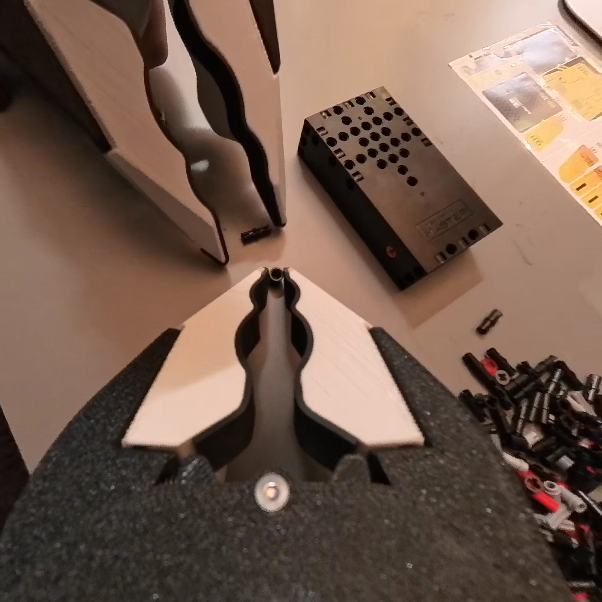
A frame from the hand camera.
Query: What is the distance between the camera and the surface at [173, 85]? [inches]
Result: 7.2
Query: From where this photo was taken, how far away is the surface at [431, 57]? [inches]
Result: 9.2
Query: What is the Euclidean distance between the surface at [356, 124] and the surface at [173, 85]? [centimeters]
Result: 11.7
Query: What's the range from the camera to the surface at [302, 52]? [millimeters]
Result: 211
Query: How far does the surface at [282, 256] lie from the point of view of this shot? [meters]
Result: 0.163
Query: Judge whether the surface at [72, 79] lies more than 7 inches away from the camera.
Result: No
